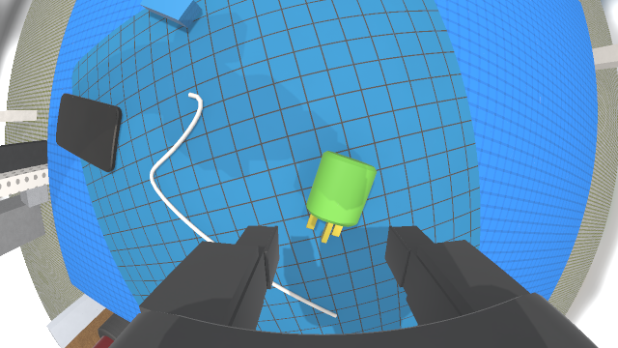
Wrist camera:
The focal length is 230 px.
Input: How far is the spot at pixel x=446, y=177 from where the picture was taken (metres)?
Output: 0.188 metres.
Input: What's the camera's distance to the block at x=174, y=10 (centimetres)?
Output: 14.6 centimetres.
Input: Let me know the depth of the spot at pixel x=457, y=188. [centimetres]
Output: 18.9 centimetres.
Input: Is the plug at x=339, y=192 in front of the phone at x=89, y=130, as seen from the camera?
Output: Yes.
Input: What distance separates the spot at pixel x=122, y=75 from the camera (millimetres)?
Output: 175 millimetres.
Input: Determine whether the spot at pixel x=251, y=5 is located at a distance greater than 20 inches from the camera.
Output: No.
